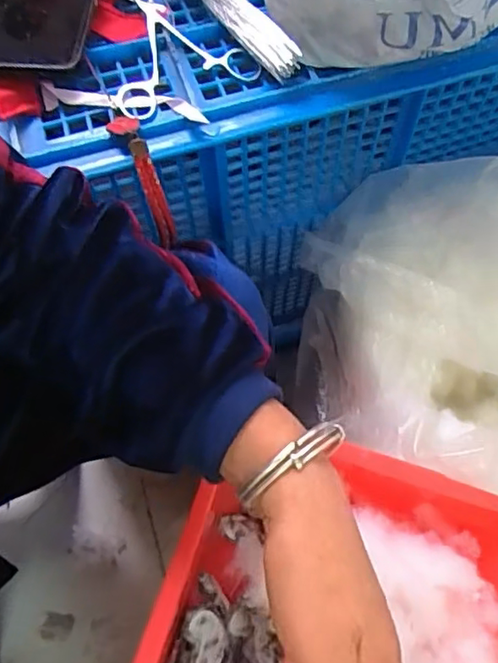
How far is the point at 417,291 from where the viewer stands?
0.52 meters

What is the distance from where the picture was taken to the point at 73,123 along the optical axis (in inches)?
16.75

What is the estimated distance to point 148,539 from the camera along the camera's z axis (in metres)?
0.83

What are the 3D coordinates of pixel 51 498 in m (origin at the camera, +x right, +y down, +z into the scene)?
(-0.265, 0.223, 0.826)

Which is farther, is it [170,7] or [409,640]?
[170,7]

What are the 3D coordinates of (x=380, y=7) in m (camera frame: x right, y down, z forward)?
(0.092, -0.225, 0.382)

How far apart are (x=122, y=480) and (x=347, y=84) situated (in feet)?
2.07

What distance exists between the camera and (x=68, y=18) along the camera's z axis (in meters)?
0.59

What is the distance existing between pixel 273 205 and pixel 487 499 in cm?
31.0

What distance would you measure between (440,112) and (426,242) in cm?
11.9

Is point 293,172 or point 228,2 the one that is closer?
point 228,2

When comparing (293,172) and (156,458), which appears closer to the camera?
(156,458)

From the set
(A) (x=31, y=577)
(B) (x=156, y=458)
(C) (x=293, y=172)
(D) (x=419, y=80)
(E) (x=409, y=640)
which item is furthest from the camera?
(A) (x=31, y=577)

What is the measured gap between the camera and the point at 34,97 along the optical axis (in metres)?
0.43

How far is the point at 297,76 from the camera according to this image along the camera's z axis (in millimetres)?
427

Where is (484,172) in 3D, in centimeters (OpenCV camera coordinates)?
(19.3, -13.0, 45.6)

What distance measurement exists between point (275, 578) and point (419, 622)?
0.17 metres

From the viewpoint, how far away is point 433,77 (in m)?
0.43

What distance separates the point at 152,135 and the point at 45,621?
0.64m

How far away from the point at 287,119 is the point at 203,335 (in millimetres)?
200

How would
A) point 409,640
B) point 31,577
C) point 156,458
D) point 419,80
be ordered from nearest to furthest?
point 156,458, point 409,640, point 419,80, point 31,577

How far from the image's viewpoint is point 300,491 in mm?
290

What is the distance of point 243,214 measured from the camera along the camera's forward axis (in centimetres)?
54.4
